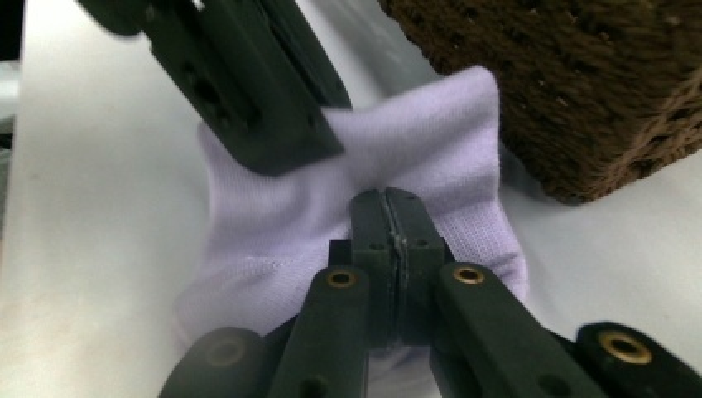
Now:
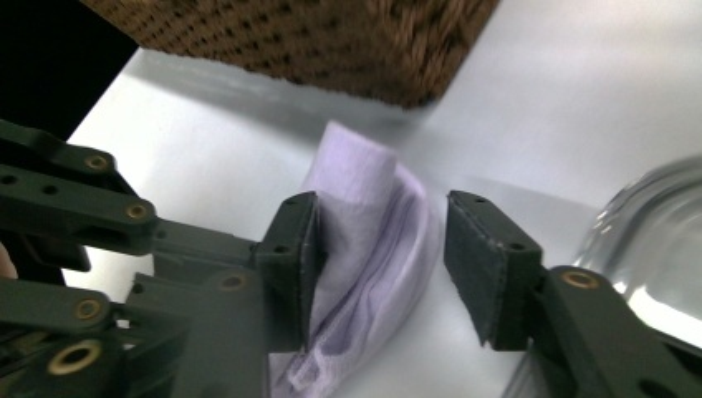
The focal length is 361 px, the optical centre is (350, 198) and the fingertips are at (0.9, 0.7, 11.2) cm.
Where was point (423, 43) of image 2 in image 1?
[631, 155]
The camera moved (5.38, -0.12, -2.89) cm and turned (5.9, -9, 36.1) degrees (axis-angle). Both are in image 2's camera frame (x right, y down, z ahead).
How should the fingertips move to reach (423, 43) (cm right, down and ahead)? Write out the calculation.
In image 1: (631, 155)
Lens distortion: small
Corrected for the turn = (631, 155) rotated by (-5.9, 9, -36.1) degrees = (639, -4)
Disparity in x = 639 − 423 = 216 px
Pixels from centre = 639 − 350 = 289 px
Depth = (focal length × move right − pixels from centre × move ahead) ÷ disparity = (361 × 5.38 − 289 × (-2.89)) ÷ 216 = (1942.18 − (-835.21)) ÷ 216 = 2777.39 ÷ 216 = 12.9 cm
Right of the camera = (x − centre x) × depth ÷ focal length = (423 − 350) × 12.9 ÷ 361 = 2.6 cm
Down from the camera = (y − centre y) × depth ÷ focal length = (43 − 198) × 12.9 ÷ 361 = -5.5 cm
From the fingertips = (right, down, depth) − fingertips = (2.6, -5.5, 12.9) − (0.9, 0.7, 11.2) = (1.7, -6.2, 1.7) cm
Between the fingers? no
